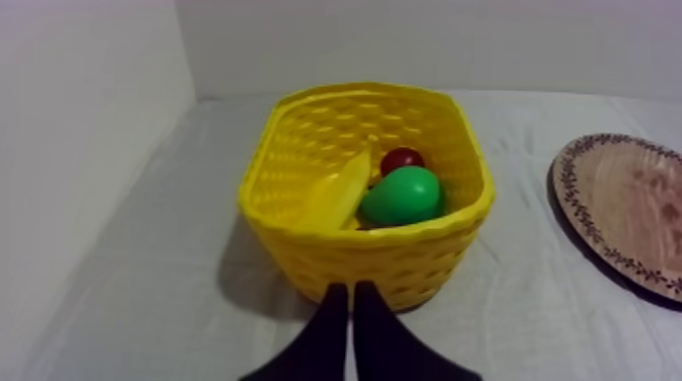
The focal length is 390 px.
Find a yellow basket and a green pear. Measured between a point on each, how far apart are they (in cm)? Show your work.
Yellow basket: at (304, 243), depth ≈ 24.4 cm
Green pear: at (404, 196), depth ≈ 33.9 cm
Gap across the image ≈ 8.3 cm
Depth gap = 33.9 - 24.4 = 9.5 cm
Total distance = sqrt(gap across the image^2 + depth gap^2) = sqrt(8.3^2 + 9.5^2) = 12.6 cm
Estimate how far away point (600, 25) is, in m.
0.536
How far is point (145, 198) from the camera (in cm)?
45.8
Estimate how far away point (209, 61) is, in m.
0.643
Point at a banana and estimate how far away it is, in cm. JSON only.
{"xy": [335, 193], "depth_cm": 38.6}
